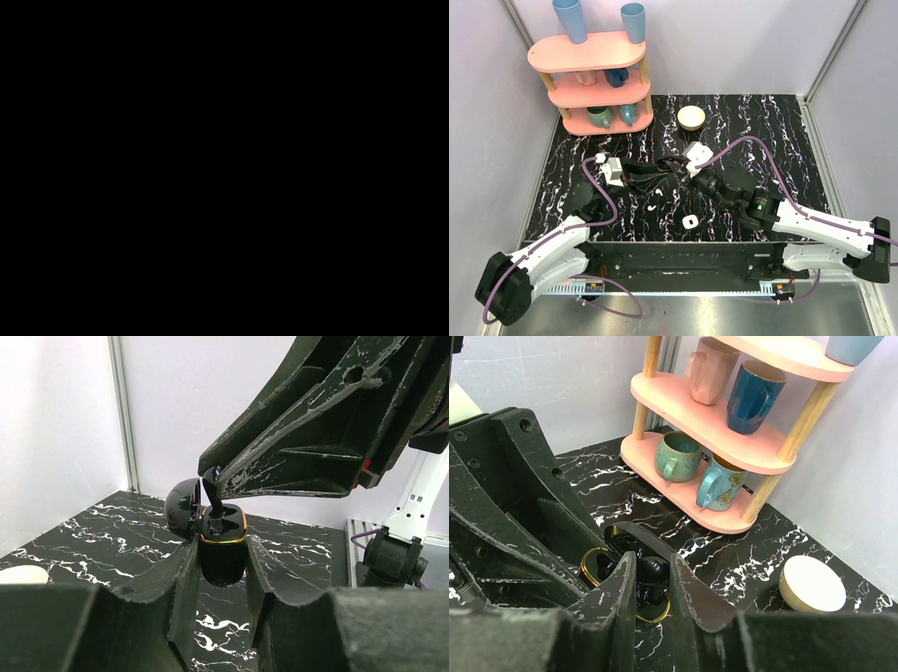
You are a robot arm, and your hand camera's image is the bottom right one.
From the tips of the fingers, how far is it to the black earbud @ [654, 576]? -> About 9 millimeters.
